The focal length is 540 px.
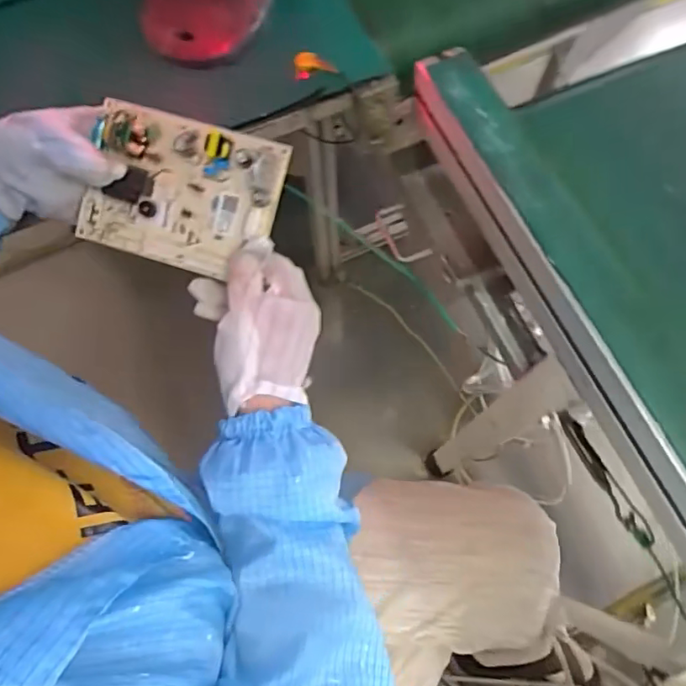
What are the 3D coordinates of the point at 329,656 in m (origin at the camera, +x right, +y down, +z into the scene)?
(-0.008, 0.171, 0.296)

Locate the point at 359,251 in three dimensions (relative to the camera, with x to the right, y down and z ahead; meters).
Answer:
(0.033, -0.185, 1.102)

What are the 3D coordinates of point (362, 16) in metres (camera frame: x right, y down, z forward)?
(0.018, -0.301, 0.501)

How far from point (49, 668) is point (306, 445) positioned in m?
0.180

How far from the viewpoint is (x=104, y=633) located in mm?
220

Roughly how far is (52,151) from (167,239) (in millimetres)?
90

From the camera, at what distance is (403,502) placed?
0.544m

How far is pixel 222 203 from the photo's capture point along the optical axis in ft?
1.257

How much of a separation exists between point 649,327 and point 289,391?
9.68 inches

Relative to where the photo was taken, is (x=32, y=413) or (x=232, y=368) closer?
(x=32, y=413)

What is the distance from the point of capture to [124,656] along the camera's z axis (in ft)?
0.765

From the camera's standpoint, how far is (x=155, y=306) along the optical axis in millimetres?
1417

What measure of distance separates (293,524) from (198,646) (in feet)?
0.259

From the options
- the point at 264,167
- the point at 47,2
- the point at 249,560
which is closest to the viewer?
the point at 249,560

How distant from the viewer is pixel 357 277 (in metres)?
1.207

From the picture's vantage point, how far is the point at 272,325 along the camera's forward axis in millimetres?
352

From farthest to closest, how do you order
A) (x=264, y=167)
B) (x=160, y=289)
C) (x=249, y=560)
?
1. (x=160, y=289)
2. (x=264, y=167)
3. (x=249, y=560)

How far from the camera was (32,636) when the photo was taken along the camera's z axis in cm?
17.9

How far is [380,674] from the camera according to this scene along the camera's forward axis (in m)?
0.309

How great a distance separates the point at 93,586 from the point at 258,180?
25.5 cm

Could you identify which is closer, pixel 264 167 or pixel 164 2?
pixel 264 167

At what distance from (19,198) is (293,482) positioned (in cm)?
29.1

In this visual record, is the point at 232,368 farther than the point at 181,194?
No
